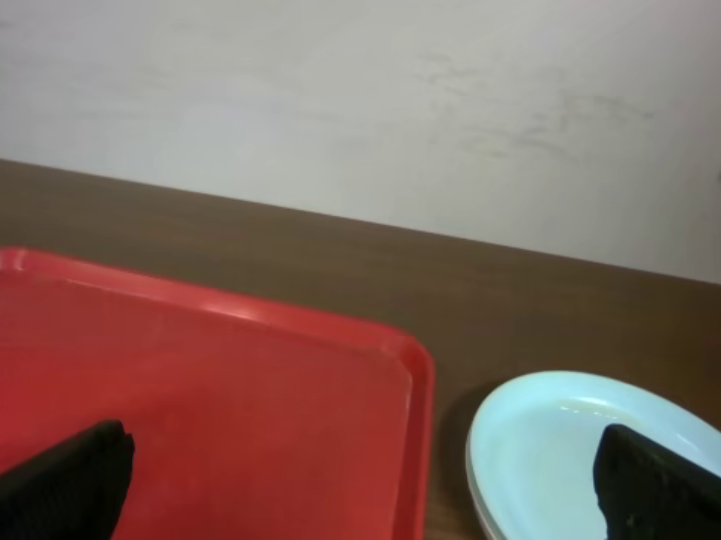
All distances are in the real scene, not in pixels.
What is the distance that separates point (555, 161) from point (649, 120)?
105 mm

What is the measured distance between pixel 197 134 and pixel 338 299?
30.8cm

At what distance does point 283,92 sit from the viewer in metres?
0.571

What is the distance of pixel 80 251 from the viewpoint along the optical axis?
476 millimetres

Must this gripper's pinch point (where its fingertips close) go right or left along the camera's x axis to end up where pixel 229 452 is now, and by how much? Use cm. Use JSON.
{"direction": "left", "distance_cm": 7.8}

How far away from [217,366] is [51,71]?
485 mm

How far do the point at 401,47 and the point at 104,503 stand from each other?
537 millimetres

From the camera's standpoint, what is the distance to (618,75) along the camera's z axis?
0.516m

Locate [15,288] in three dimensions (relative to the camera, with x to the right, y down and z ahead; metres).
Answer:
(-0.289, 0.016, 0.406)

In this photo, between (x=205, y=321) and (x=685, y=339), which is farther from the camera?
(x=685, y=339)

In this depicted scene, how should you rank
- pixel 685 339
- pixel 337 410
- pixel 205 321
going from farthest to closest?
1. pixel 685 339
2. pixel 205 321
3. pixel 337 410

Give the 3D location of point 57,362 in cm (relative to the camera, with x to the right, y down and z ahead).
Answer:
(-21.0, 6.4, 33.7)

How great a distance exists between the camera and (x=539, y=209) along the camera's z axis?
0.597 metres

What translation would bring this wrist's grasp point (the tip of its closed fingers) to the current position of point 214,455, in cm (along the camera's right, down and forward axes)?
(-8.6, 7.5, 19.1)

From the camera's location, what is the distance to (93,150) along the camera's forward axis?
64.1 centimetres

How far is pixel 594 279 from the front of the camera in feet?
1.882

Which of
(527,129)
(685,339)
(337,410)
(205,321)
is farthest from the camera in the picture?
(527,129)

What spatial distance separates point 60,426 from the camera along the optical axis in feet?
0.952

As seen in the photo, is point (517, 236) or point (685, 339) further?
point (517, 236)

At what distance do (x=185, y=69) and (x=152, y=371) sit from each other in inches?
15.42

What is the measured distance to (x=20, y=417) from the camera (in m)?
0.292

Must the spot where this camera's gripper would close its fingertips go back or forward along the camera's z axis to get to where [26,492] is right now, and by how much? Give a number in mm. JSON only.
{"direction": "back", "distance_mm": 28}

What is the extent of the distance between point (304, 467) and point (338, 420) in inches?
1.75

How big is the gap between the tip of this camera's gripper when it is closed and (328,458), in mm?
216

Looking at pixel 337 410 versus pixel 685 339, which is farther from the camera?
pixel 685 339

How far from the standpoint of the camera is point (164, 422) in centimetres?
30.3

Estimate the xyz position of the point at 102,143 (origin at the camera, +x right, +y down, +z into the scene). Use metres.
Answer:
(-0.336, -0.166, 0.633)
